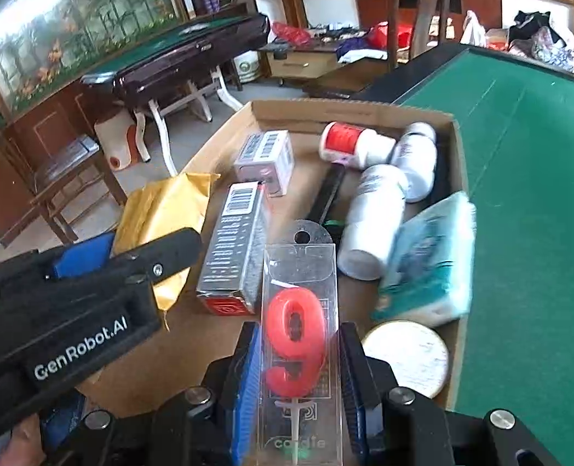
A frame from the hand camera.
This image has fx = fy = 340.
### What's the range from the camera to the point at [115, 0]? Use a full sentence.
The distance between the lens and the point at [115, 0] is 2122 millimetres.

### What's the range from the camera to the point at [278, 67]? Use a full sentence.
The distance between the lens and the point at [278, 67] is 2516 millimetres.

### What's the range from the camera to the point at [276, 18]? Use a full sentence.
The distance between the lens and the point at [276, 18] is 2567 millimetres.

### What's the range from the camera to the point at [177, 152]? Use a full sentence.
The distance between the lens and the point at [177, 152] is 2137 millimetres.

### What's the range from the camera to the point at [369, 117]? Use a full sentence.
The distance between the lens and the point at [369, 117] is 296 millimetres.

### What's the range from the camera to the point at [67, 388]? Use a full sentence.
The distance between the lens and the point at [67, 388] is 69 millimetres.

